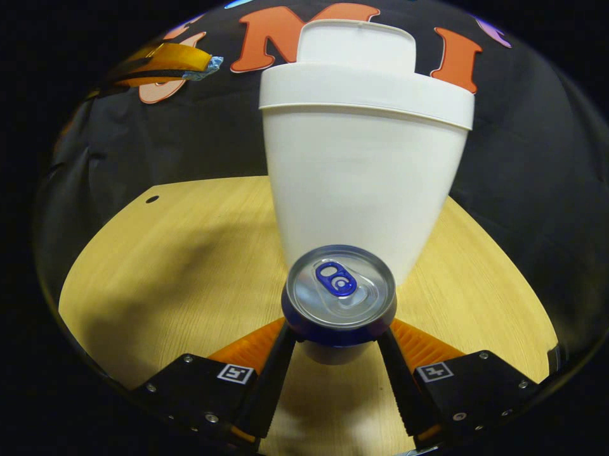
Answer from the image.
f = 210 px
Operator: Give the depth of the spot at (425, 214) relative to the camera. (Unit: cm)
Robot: 17.8 centimeters
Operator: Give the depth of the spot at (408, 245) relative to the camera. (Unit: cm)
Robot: 20.6 centimeters
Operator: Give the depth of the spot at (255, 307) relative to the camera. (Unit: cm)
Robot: 23.0 centimeters
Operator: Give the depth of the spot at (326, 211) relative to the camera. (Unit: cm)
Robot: 18.3 centimeters
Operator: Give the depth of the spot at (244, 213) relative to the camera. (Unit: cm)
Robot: 42.0 centimeters
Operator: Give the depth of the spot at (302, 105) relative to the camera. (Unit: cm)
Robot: 12.4 centimeters
